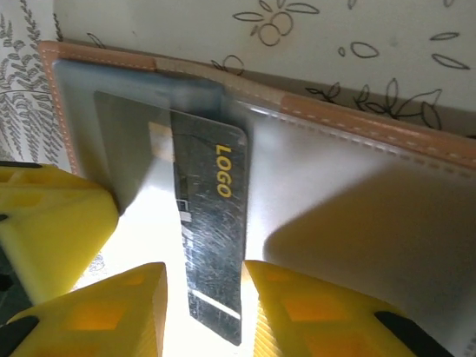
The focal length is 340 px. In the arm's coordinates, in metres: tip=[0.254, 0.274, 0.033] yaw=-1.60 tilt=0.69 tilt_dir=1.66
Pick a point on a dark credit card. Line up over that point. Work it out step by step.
Dark credit card: at (208, 148)
Where the gripper would land: (233, 248)
Gap right in the image ≈ -0.007 m
Gap up in the image ≈ 0.034 m
Image right, in the arm's axes = (cos(yaw), sin(yaw)) = (cos(-1.60), sin(-1.60)) = (-0.029, -1.000)
Image up, in the arm's axes = (-sin(yaw), cos(yaw)) = (1.000, -0.029)
Move = gap right × image right + gap up × image up = -0.007 × (-0.029, -1.000) + 0.034 × (1.000, -0.029) = (0.034, 0.006) m
Target = tip + move = (0.254, 0.274) + (0.034, 0.006) = (0.288, 0.280) m
Length of the move = √(0.034² + 0.006²) = 0.035 m
Lined up already (within 0.02 m)? 0.035 ≥ 0.02, so no
